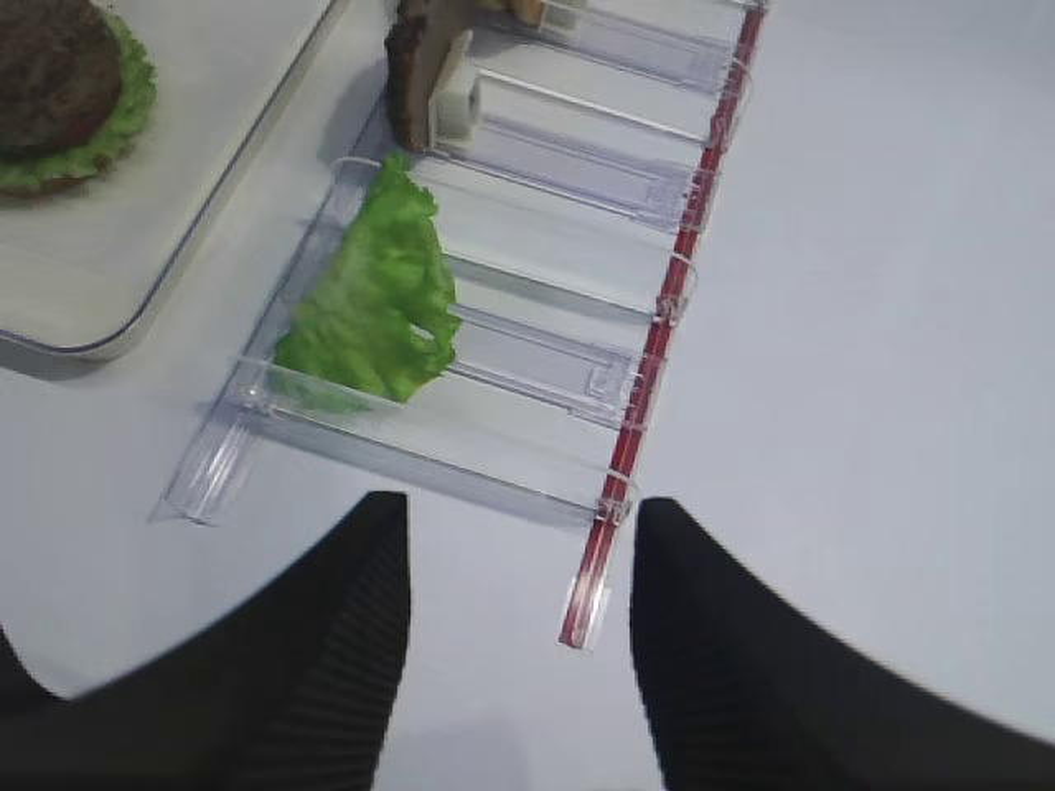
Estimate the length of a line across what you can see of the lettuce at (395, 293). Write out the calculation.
Physical size ≈ 6.1 cm
Edges: (335, 257), (457, 330)
Apparent size = sqrt((457 - 335)^2 + (330 - 257)^2) = 142 px
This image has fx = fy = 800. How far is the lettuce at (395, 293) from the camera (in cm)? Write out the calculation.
Distance from the camera = focal length * physical size / apparent size = 800 * 6.1 / 142 = 34.4 cm
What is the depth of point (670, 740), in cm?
9.9
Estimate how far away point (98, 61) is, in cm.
38.5
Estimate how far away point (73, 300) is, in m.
0.377
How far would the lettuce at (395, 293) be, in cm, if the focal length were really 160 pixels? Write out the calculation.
Distance from the camera = focal length * physical size / apparent size = 160 * 6.1 / 142 = 6.9 cm
